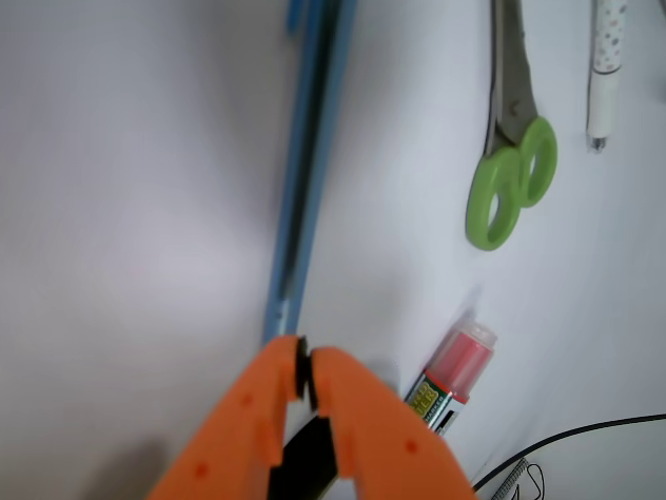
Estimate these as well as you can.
Question: Find the depth of the red-capped marker @ (451,377).
Answer: Roughly 6.2 inches.

Question: Please report the distance between the lens and the point at (136,334).
Answer: I'd say 3.0 inches.

Question: What's the distance from my viewpoint to the point at (139,424)?
Answer: It's about 3.2 inches away.

Question: Which sits closer to the camera, the point at (157,136) or the point at (242,357), in this frame?
Answer: The point at (157,136).

Question: So how far is the red-capped marker @ (451,377) from the point at (495,202)?
Answer: Looks like 3.1 inches.

